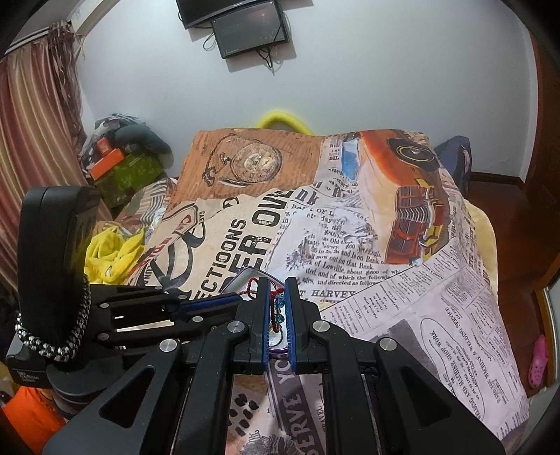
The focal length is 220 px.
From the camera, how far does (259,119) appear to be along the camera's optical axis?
1.241m

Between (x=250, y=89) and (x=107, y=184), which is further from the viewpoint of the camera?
(x=107, y=184)

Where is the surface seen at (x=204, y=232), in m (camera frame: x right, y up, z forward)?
(-0.105, -0.002, 0.321)

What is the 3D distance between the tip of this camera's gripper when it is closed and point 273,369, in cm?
10.3

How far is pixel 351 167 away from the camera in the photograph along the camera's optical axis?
0.508 m

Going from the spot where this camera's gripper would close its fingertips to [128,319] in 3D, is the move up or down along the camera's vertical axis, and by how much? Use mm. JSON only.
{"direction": "down", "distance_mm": 26}

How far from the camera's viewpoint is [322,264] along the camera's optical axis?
0.247 m

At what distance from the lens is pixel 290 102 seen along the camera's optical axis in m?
1.122

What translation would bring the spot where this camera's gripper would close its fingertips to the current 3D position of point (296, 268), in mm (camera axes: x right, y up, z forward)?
(26, -6, 119)

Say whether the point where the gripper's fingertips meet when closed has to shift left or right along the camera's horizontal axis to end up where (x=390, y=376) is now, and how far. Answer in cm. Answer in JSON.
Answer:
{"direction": "right", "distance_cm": 3.5}

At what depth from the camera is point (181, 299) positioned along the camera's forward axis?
14.9 centimetres

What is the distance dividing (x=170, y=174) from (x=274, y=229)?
1.715 meters

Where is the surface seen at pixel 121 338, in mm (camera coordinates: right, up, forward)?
(-79, -56, 82)

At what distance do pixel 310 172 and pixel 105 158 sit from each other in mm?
1409

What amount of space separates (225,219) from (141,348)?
0.842 ft

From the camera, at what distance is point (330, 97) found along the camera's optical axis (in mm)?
1047

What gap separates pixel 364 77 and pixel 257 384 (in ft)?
4.451

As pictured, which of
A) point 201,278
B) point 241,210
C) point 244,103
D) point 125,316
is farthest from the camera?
point 244,103

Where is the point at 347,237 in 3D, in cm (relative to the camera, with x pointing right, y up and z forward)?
(9.9, -0.8, 27.4)

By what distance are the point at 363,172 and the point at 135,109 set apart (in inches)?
69.12

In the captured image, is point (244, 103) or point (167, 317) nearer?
point (167, 317)

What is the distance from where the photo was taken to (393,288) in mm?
203

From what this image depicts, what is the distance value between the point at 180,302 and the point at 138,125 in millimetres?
1661

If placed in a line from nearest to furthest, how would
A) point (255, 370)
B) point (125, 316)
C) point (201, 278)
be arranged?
1. point (255, 370)
2. point (125, 316)
3. point (201, 278)

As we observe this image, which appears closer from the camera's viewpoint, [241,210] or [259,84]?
[241,210]

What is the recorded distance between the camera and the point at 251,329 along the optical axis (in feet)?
0.259

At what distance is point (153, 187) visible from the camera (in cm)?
100.0
